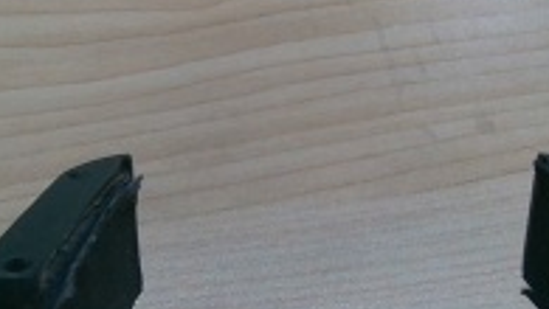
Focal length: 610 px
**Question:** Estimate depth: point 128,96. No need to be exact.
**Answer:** 17 cm.

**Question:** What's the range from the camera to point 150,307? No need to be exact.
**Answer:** 14 cm.

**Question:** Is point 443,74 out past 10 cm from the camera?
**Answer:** Yes.

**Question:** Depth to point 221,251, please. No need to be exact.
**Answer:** 15 cm.

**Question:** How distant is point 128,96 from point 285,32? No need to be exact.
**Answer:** 5 cm.

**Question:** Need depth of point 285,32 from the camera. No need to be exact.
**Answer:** 18 cm.

